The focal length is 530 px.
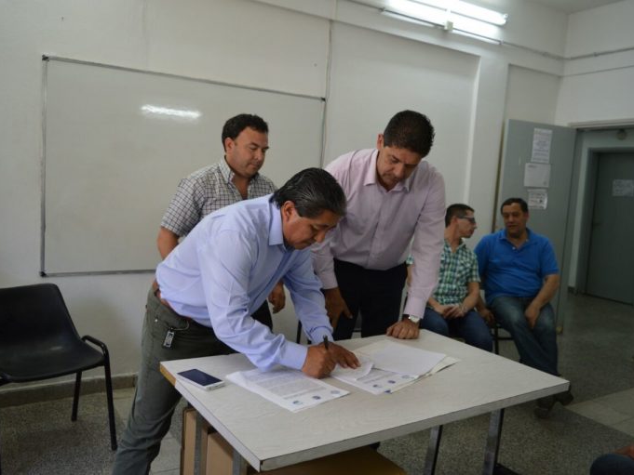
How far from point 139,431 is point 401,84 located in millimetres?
3359

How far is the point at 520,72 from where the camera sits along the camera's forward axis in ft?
16.1

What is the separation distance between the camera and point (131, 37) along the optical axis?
309 centimetres

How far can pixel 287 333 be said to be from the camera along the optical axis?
3857mm

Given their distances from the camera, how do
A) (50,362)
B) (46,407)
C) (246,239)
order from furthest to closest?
(46,407) → (50,362) → (246,239)

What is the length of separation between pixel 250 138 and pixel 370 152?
639 millimetres

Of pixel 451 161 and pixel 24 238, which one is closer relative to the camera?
pixel 24 238

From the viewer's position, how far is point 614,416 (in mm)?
3259

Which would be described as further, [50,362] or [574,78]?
[574,78]

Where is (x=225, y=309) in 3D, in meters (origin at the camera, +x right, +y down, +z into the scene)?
(-0.24, 0.19, 1.42)

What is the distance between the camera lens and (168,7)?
317 cm

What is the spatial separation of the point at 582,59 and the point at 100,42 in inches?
172

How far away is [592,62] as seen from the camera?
496 cm

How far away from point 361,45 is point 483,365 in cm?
288

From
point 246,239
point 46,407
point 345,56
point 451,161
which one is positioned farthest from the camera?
point 451,161

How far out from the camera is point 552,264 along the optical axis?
354 cm

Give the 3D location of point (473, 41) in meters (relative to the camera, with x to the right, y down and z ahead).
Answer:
(1.34, -1.69, 4.50)

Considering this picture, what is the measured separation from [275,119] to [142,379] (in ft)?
7.43

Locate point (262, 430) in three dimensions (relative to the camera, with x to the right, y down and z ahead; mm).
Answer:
(-126, 446, 1214)

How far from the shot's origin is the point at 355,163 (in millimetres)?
2185

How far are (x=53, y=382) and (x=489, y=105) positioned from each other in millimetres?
4030

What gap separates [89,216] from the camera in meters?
3.08

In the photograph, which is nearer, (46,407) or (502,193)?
(46,407)
